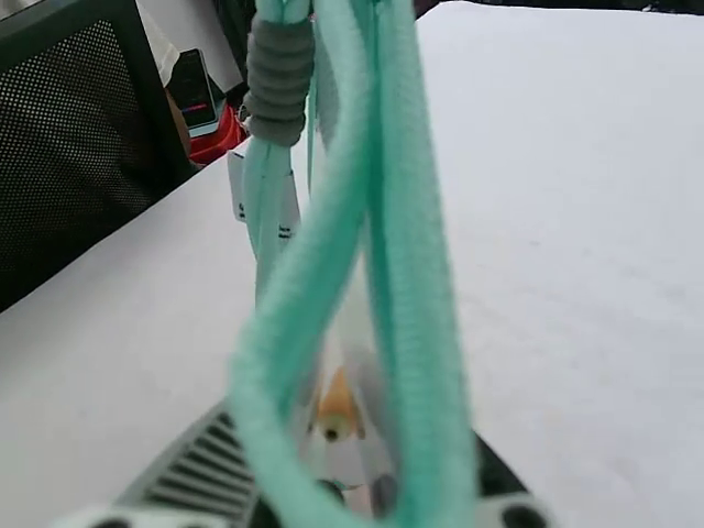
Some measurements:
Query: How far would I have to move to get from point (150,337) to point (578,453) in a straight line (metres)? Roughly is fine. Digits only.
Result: 0.27
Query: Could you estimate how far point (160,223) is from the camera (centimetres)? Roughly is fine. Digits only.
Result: 43
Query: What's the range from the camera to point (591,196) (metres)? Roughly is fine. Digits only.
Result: 0.30
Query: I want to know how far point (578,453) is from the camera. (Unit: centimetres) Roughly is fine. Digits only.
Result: 21
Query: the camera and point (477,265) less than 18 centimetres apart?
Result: Nope.
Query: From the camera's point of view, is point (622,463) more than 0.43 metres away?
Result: Nope.
